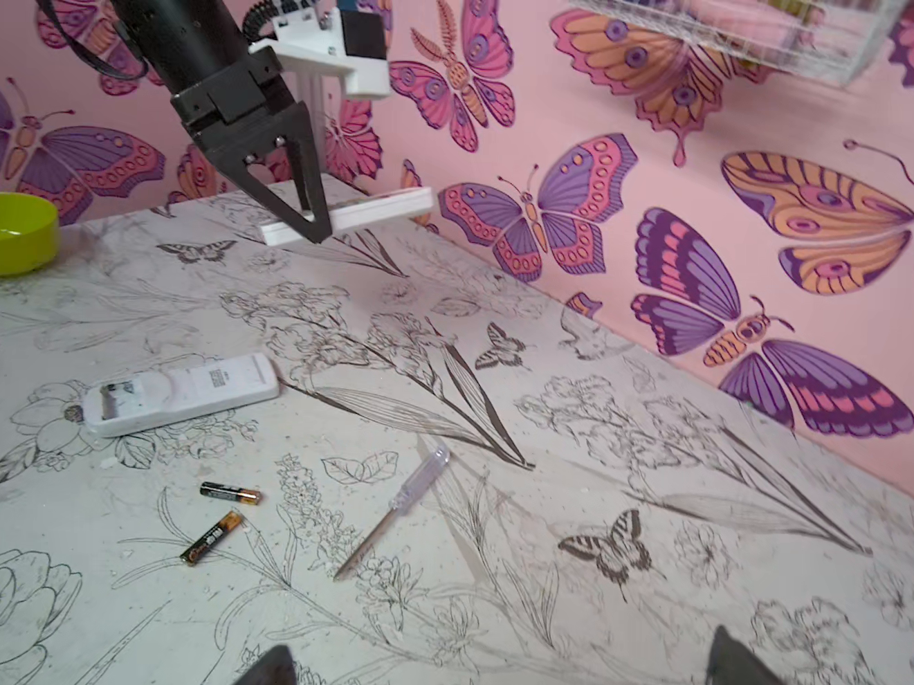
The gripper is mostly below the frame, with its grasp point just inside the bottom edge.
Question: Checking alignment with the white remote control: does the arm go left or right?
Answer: left

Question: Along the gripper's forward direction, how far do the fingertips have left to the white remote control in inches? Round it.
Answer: 12 inches

